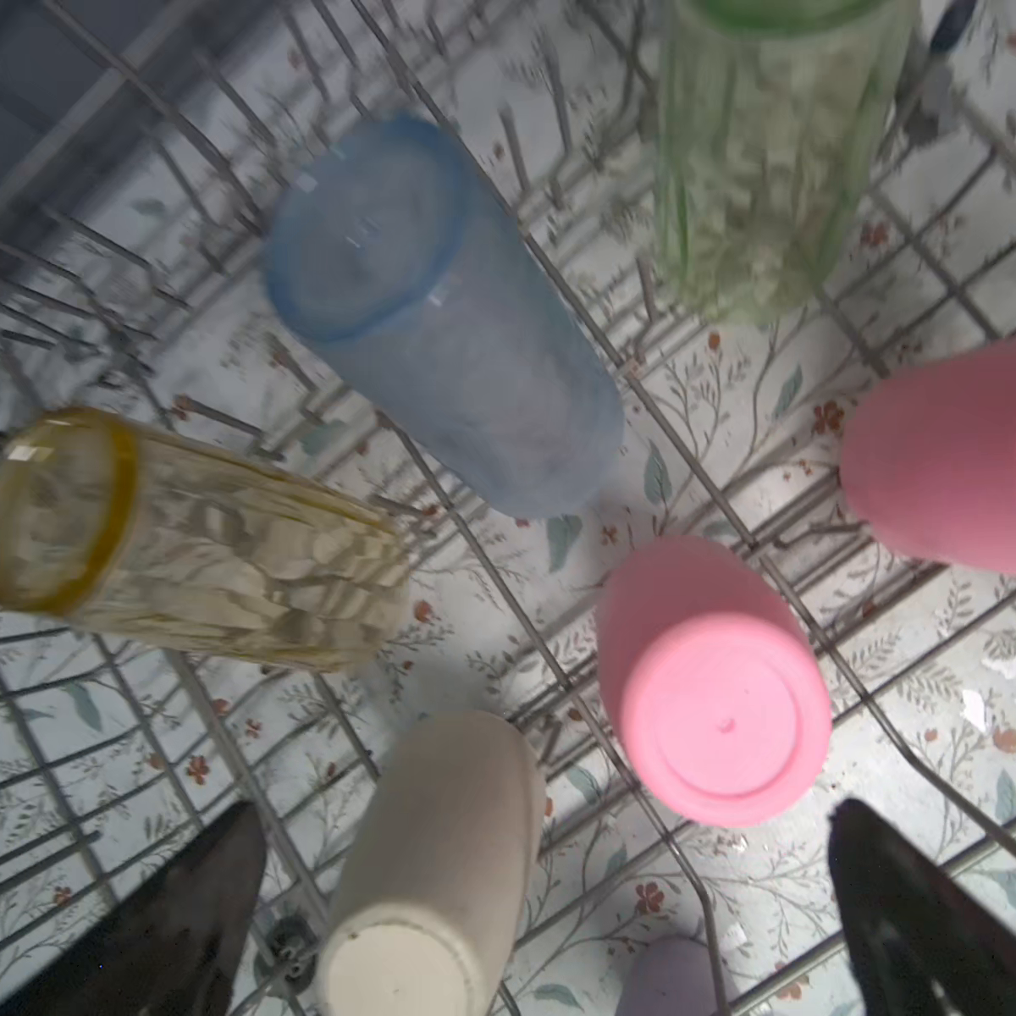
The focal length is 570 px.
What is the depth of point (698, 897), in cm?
29.2
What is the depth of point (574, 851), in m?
0.30
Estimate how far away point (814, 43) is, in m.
0.13
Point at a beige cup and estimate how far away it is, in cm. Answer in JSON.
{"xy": [445, 848], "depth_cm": 18.9}
